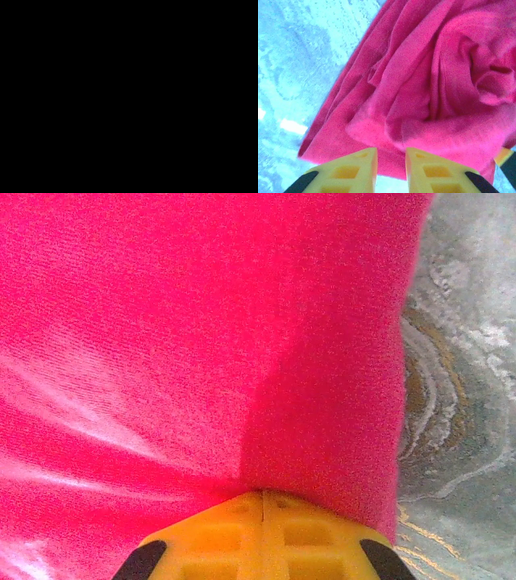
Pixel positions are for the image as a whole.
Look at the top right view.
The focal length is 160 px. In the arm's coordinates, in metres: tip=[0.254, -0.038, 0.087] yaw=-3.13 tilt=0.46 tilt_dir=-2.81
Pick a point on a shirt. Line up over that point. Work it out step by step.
Shirt: pixel (427, 80)
Where the gripper would land: (367, 122)
Error right in the image ≈ 0.063 m
Error up in the image ≈ 0.029 m
Image right, in the arm's axes = (cos(yaw), sin(yaw)) = (cos(-3.13), sin(-3.13)) = (-1.000, -0.012)
Image up, in the arm's axes = (-sin(yaw), cos(yaw)) = (0.012, -1.000)
Move = error right · image right + error up · image up = 0.063 · (-1.000, -0.012) + 0.029 · (0.012, -1.000) = (-0.063, -0.030) m
Target = tip + move = (0.254, -0.038) + (-0.063, -0.030) = (0.191, -0.068) m
Length of the move = √((-0.063)² + (-0.030)²) = 0.070 m
Lined up already (within 0.02 m)? 0.070 ≥ 0.02, so no
